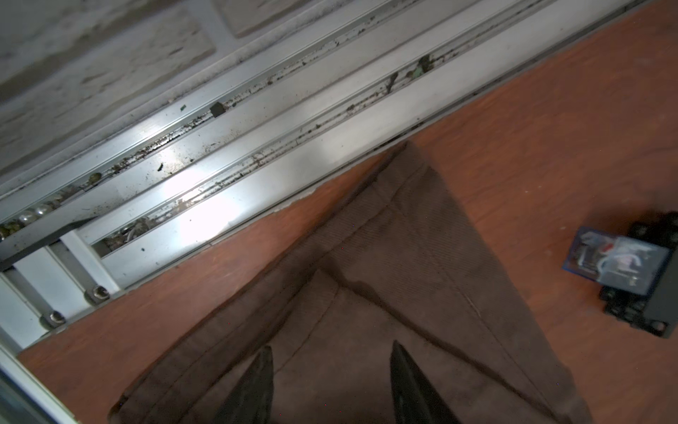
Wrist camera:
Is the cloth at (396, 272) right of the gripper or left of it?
Right.
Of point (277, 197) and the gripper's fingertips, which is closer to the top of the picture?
Point (277, 197).
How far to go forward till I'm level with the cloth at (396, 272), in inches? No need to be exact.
2 inches.
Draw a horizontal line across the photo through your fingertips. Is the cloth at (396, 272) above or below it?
Above.
